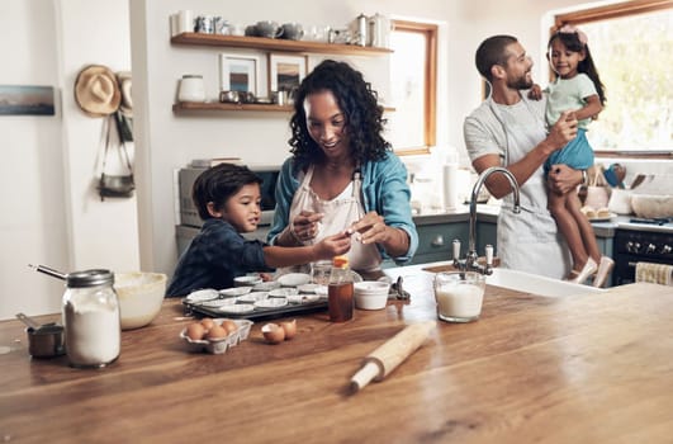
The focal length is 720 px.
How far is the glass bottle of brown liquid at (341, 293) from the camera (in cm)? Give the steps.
Endpoints: (340, 255), (340, 322)
True size: about 16.2 cm
Apparent size = 322 - 255 = 67 px
Depth = focal length * true size / apparent size = 720 * 16.2 / 67 = 174.1 cm
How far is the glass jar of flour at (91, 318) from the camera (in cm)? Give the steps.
Endpoints: (88, 269), (94, 366)
True size: about 18.7 cm
Apparent size = sqrt((94 - 88)^2 + (366 - 269)^2) = 97 px
Depth = focal length * true size / apparent size = 720 * 18.7 / 97 = 138.8 cm
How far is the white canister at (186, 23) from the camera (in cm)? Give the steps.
Endpoints: (185, 10), (185, 32)
True size: about 12.3 cm
Apparent size = 32 - 10 = 22 px
Depth = focal length * true size / apparent size = 720 * 12.3 / 22 = 402.5 cm
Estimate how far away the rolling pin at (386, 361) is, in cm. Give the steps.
Endpoints: (347, 389), (435, 323)
True size: about 20.6 cm
Apparent size = sqrt((435 - 347)^2 + (389 - 323)^2) = 110 px
Depth = focal length * true size / apparent size = 720 * 20.6 / 110 = 134.8 cm
